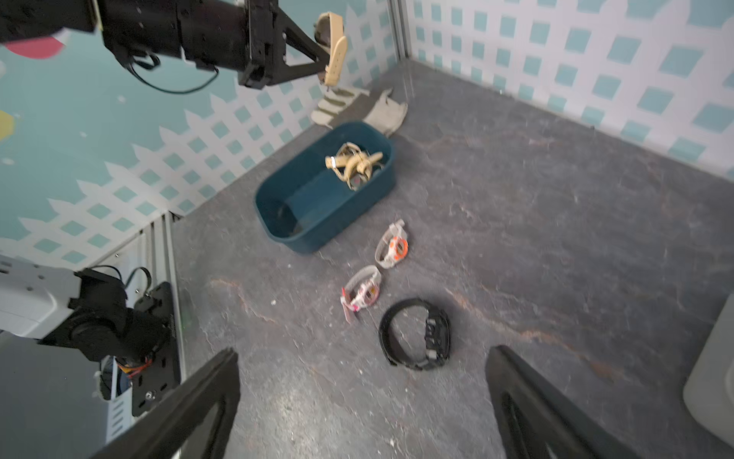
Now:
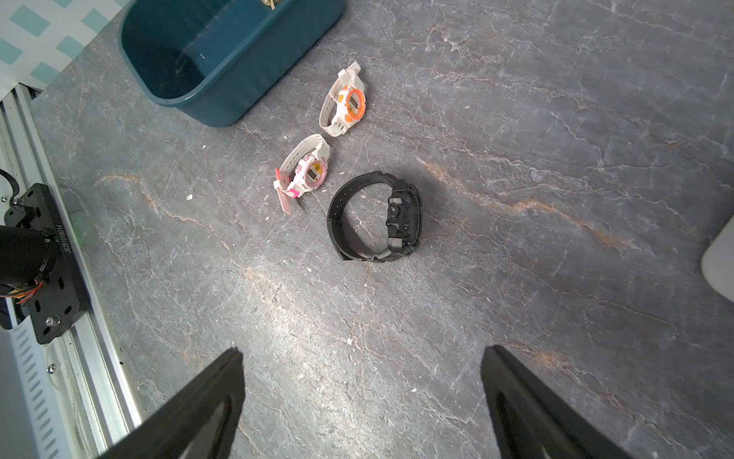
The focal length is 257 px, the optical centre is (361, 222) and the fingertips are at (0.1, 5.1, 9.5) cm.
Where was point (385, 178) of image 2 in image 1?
[423, 303]
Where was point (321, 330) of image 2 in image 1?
[368, 429]
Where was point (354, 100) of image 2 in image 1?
[400, 245]
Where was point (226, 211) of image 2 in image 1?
[299, 316]
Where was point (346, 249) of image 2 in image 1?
[392, 355]
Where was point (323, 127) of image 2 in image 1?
[377, 261]
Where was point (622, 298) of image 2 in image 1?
[625, 425]
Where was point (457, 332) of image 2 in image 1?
[485, 443]
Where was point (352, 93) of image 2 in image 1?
[399, 241]
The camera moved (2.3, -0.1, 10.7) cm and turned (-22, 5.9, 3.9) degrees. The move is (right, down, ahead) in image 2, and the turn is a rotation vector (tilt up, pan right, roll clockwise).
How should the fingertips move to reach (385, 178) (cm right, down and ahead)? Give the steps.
Same point in image 1: (423, 303)
Lens distortion: small, but non-square pixels can throw off triangulation
Depth by eye ≈ 21.7 cm
Right of the camera ≈ 2.0 cm
Down from the camera ≈ -3.4 cm
From the fingertips = (right, down, depth) − fingertips = (2.0, -3.4, 21.7) − (0.1, 5.1, 9.5) = (1.9, -8.5, 12.2) cm
Between the fingers? no
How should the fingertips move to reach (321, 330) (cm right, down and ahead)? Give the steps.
Same point in image 1: (368, 429)
Lens distortion: small, but non-square pixels can throw off triangulation
Depth by eye ≈ 23.7 cm
Right of the camera ≈ -3.7 cm
Down from the camera ≈ 9.3 cm
From the fingertips = (right, down, depth) − fingertips = (-3.7, 9.3, 23.7) − (0.1, 5.1, 9.5) = (-3.8, 4.2, 14.2) cm
Between the fingers? no
